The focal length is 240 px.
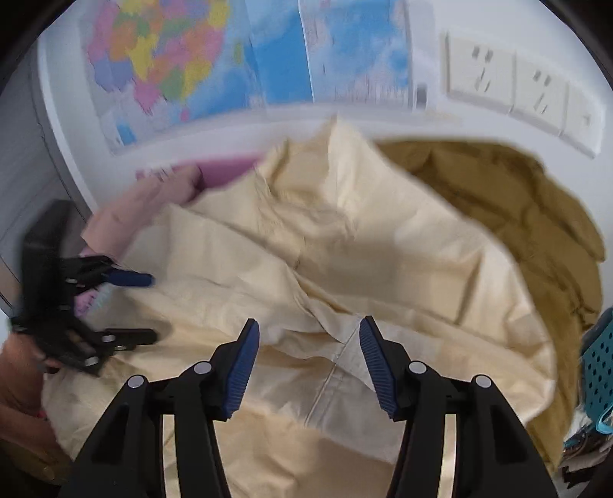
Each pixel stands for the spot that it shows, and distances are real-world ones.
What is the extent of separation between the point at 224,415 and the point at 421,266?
18.6cm

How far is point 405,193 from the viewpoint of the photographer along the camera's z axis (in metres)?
0.200

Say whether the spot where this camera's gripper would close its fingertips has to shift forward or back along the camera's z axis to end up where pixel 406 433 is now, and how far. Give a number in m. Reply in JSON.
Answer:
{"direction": "back", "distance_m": 0.080}

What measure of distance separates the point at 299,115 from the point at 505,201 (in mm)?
304

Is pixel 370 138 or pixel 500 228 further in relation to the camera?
pixel 370 138

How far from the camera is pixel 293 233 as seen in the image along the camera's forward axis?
275 millimetres

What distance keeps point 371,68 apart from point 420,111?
0.082 metres

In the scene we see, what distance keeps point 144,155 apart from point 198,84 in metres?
0.343

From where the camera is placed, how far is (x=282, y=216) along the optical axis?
10.94 inches

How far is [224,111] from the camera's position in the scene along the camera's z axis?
327 mm

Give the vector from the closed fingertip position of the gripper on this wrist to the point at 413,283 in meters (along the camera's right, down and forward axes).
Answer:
(0.092, -0.018, 0.063)

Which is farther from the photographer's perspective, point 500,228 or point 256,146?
point 256,146

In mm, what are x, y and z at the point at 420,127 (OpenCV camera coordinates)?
(143, -174, 241)

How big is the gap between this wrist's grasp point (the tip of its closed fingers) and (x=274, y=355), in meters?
0.099

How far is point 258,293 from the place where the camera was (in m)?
0.227

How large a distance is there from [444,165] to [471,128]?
0.223 feet

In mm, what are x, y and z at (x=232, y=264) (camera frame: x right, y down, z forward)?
(-84, 3, 249)

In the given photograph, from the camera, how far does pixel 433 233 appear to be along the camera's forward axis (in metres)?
0.184

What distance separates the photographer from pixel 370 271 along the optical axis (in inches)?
8.67

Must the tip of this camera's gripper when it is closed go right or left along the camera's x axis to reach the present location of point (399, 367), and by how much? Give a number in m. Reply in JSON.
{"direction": "right", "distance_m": 0.032}

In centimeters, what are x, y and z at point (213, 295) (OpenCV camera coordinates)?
(-10.1, 3.5, 23.2)

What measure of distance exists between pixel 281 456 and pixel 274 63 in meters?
0.464

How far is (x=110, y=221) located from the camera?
376 millimetres

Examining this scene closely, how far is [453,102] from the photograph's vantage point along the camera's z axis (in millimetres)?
192
